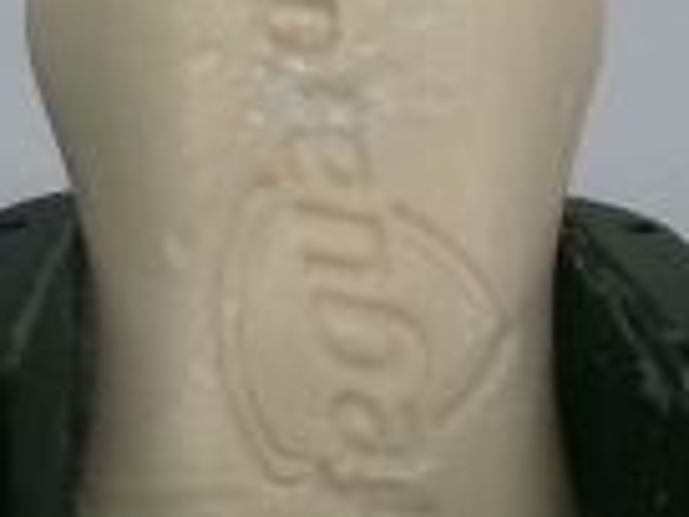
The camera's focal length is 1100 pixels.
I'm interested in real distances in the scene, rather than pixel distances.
The direct distance between pixel (463, 509) and pixel (17, 245) works out to 4 cm.
The camera's distance to pixel (463, 509) comes out to 8 cm.
Pixel (443, 195) appears at a camera distance of 8 cm.
The depth of pixel (362, 458) is 8 cm.
